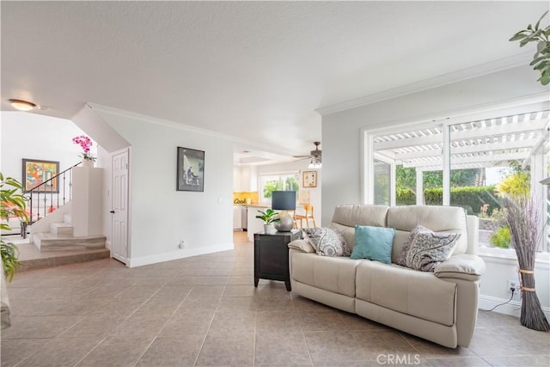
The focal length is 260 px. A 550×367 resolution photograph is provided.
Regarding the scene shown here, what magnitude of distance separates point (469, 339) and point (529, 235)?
46.3 inches

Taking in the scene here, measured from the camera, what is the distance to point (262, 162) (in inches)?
356

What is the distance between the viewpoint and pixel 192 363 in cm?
181

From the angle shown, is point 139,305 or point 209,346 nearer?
point 209,346

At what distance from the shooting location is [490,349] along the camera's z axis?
1994 millimetres

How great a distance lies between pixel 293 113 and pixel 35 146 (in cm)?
818

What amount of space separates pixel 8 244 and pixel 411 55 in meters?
3.74

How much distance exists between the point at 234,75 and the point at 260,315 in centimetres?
252

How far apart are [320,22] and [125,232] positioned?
13.7 ft

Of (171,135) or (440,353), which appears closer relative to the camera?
(440,353)

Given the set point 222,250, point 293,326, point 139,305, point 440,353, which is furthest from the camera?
point 222,250

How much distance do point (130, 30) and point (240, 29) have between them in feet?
2.92

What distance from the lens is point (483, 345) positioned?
6.73ft

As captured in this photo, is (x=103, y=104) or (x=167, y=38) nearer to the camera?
(x=167, y=38)

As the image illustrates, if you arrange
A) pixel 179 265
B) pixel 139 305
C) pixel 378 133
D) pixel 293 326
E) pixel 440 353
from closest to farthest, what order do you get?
pixel 440 353
pixel 293 326
pixel 139 305
pixel 378 133
pixel 179 265

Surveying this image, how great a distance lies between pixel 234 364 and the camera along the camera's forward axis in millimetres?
1806

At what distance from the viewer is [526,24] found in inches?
81.5

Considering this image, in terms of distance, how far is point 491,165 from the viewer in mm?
2834

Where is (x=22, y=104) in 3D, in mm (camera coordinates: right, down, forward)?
(-3569, -1119, 3711)

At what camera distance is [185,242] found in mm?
4914

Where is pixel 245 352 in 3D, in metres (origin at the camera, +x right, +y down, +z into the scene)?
(-0.22, 1.26, 1.94)

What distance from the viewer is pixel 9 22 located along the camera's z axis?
2.03 m

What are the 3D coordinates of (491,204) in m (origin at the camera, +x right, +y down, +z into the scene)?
(2.32, 0.23, 2.81)
